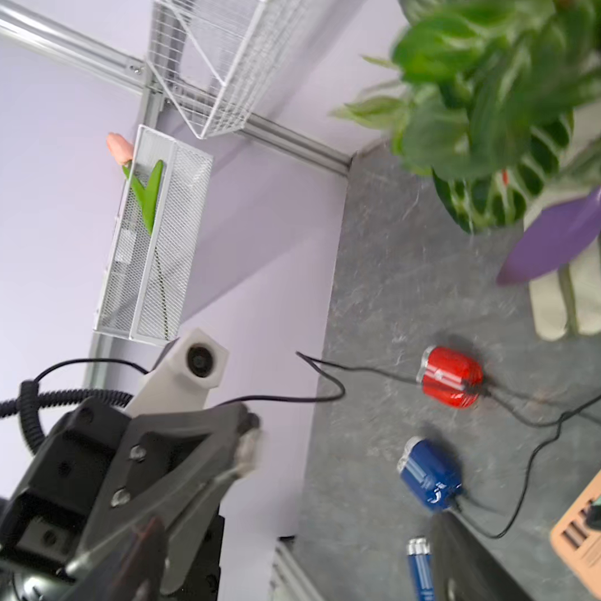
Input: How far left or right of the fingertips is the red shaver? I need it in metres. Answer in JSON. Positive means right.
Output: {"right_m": 0.168}
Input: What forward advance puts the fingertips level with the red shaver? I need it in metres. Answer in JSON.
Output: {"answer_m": 0.279}
